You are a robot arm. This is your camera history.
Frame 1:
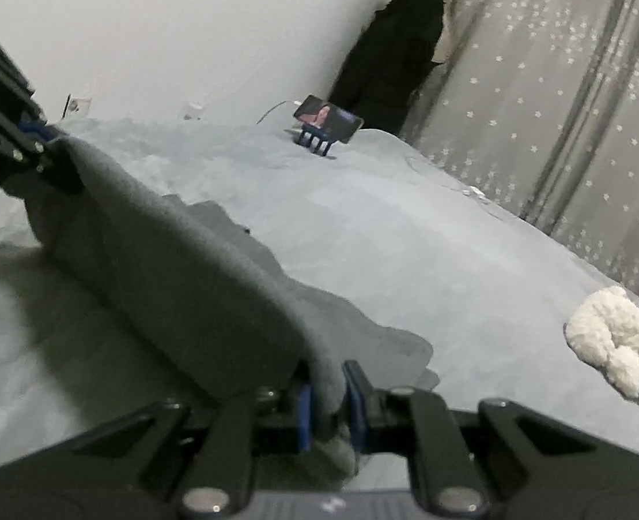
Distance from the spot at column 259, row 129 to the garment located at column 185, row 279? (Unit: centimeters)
80.7

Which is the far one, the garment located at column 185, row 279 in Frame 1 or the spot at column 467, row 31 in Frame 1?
spot at column 467, row 31 in Frame 1

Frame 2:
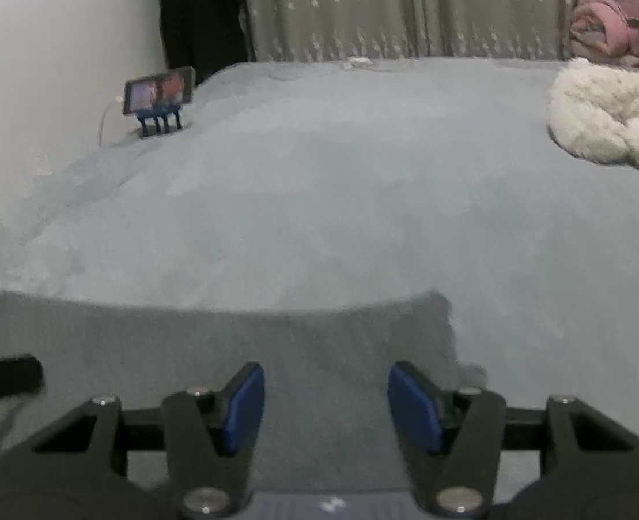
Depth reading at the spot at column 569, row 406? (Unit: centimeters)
8.0

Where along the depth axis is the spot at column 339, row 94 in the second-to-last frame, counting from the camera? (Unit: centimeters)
236.9

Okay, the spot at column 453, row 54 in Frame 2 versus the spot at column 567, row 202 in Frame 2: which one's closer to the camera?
spot at column 567, row 202 in Frame 2

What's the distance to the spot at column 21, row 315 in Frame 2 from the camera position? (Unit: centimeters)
21.8

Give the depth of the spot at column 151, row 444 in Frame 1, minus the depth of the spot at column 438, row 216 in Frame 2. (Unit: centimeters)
-26.0

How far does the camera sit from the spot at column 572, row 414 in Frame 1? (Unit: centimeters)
39.0

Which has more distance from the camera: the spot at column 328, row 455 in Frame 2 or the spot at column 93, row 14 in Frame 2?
spot at column 93, row 14 in Frame 2

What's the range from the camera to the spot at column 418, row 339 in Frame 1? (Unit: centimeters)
35.1

